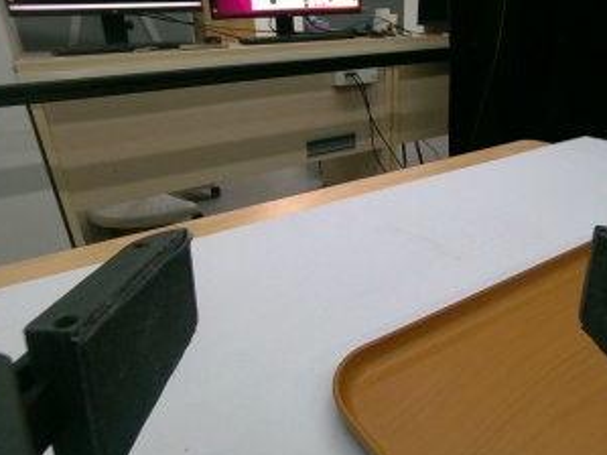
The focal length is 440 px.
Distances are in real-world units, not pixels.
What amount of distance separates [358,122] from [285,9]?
529mm

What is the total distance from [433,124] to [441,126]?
0.147 feet

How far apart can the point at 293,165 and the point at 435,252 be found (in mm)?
1260

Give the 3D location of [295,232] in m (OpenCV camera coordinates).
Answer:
(-0.007, 0.005, 0.415)

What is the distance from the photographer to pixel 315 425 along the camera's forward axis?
214 millimetres

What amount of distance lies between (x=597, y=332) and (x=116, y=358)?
0.304ft

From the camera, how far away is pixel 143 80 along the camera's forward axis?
100.8 cm

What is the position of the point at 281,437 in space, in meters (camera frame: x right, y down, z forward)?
(-0.010, 0.099, 0.210)

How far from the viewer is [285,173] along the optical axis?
252.0 centimetres

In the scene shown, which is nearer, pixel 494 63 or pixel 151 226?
pixel 494 63

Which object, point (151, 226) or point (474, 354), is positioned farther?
point (151, 226)

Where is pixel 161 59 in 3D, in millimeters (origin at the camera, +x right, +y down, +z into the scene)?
(-388, -461, 1235)

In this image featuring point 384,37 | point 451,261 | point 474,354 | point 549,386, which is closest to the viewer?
point 549,386

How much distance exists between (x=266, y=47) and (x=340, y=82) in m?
0.272

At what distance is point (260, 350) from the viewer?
0.268 m

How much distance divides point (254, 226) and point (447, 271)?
192 millimetres

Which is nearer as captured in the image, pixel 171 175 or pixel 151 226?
pixel 171 175

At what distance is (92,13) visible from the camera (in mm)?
1505

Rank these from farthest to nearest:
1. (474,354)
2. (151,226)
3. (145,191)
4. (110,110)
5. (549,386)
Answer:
(151,226)
(145,191)
(110,110)
(474,354)
(549,386)

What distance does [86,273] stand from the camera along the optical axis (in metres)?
0.374

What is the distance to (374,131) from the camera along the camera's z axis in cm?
165.5

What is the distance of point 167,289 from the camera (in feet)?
0.278

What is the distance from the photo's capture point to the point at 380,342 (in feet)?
0.803
